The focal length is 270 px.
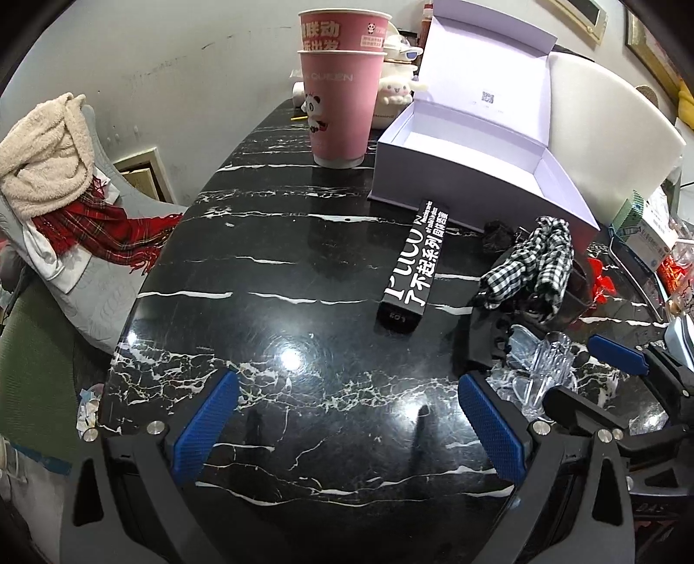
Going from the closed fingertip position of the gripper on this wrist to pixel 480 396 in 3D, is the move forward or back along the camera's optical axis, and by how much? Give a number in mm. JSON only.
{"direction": "back", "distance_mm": 43}

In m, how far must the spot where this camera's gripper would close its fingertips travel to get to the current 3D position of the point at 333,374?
0.016

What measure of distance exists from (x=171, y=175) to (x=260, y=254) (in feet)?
2.567

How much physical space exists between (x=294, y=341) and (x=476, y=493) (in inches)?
5.40

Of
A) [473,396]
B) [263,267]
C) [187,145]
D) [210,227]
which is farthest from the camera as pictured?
[187,145]

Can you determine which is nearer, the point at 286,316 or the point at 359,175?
the point at 286,316

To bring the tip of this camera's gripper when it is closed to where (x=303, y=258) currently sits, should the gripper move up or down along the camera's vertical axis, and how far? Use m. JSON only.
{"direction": "up", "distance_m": 0.060}

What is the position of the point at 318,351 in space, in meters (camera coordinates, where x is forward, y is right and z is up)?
(0.149, -0.016, -0.033)

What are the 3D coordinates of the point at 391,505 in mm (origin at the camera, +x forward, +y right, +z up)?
(99, 22, -104)

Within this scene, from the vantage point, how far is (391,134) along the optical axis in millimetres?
233

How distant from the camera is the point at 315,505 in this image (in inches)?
3.88

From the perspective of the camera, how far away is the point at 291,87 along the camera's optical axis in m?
0.485

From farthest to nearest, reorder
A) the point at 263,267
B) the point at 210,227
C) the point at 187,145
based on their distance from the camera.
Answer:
the point at 187,145, the point at 210,227, the point at 263,267

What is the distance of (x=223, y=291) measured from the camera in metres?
0.170

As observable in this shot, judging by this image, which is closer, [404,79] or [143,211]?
[404,79]

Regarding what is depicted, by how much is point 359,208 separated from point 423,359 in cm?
14.3

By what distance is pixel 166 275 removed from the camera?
177mm

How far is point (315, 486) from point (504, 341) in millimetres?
129

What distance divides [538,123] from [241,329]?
0.477m

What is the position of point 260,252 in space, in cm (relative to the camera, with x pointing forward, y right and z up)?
(19.3, -6.4, 3.1)

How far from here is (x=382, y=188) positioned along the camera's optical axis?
0.225 metres

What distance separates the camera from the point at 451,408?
5.11 inches

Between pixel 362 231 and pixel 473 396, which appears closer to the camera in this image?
pixel 473 396

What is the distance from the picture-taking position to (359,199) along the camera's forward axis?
23.6 cm

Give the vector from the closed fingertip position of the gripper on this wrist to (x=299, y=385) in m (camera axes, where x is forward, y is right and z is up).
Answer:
(0.006, -0.025, -0.015)

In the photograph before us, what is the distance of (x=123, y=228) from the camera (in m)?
0.531

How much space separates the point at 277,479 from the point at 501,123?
18.69 inches
